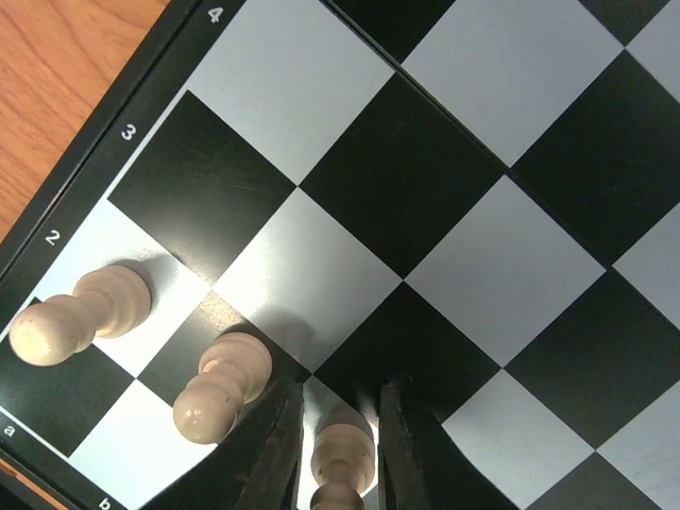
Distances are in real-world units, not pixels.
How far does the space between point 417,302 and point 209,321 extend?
4.9 centimetres

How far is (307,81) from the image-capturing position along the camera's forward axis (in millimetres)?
88

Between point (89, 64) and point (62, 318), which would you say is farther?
point (89, 64)

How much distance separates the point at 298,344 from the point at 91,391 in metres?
0.055

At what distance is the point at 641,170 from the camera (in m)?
0.087

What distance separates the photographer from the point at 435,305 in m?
0.095

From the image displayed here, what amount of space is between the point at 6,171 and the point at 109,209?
4.3 centimetres

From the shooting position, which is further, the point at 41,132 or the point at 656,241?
the point at 41,132

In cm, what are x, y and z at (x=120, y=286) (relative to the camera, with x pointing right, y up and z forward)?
(-4.9, -0.7, 9.1)

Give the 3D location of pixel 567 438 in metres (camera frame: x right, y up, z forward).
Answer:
(0.055, -0.044, 0.099)

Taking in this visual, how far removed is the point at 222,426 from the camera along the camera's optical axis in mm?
75

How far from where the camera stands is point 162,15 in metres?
0.088

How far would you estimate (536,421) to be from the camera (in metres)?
0.099

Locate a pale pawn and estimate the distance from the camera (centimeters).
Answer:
[341, 460], 9.3 centimeters

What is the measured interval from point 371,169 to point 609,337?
0.066 metres

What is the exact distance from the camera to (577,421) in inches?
3.87

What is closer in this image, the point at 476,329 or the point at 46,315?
the point at 46,315

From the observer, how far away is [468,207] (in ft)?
0.296
